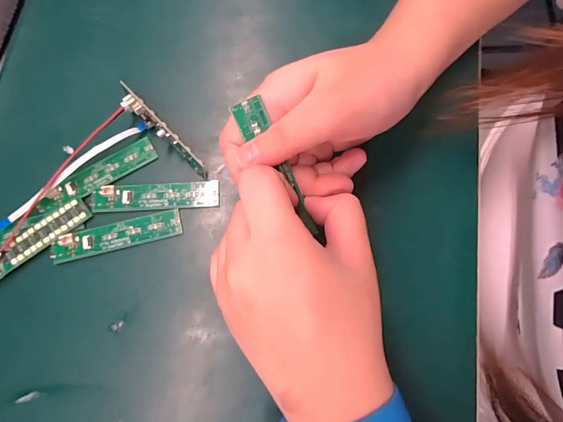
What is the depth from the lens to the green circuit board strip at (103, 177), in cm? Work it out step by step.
Edge pixels: (35, 209), (154, 147)
Actual span parallel to the image plane ≈ 9.0 cm
Span in the image = √((154 - 35)² + (209 - 147)²) = 134 px
Focal length ≈ 380 px
Depth = focal length × actual span / span in the image = 380 × 9.0 / 134 = 25.5 cm
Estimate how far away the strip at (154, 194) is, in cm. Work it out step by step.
Edge pixels: (91, 199), (219, 193)
Actual span parallel to the image plane ≈ 8.4 cm
Span in the image = √((219 - 91)² + (199 - 193)²) = 128 px
Depth = focal length × actual span / span in the image = 380 × 8.4 / 128 = 24.9 cm
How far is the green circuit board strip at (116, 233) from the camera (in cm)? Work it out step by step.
Edge pixels: (51, 251), (181, 221)
Actual span parallel to the image plane ≈ 8.6 cm
Span in the image = √((181 - 51)² + (251 - 221)²) = 133 px
Depth = focal length × actual span / span in the image = 380 × 8.6 / 133 = 24.6 cm
